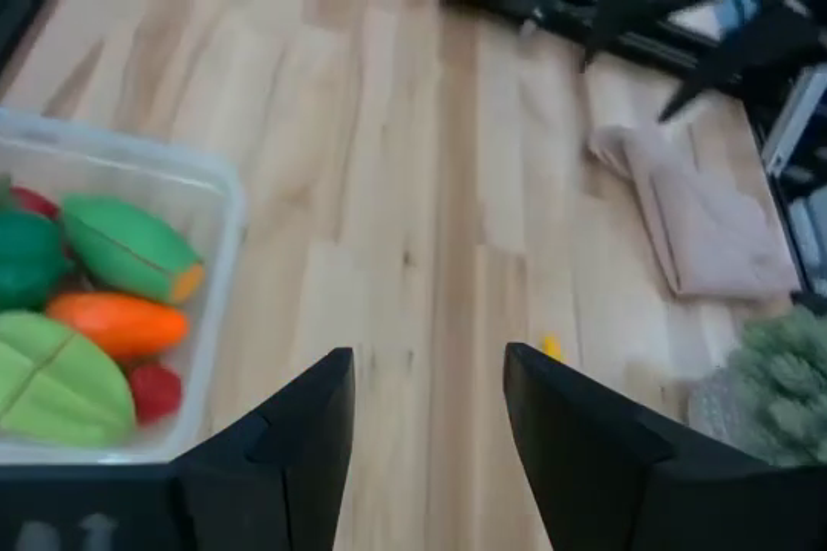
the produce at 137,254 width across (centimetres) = 4
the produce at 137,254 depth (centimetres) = 27
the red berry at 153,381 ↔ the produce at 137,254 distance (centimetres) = 7
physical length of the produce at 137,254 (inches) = 3
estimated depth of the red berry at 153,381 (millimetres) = 256
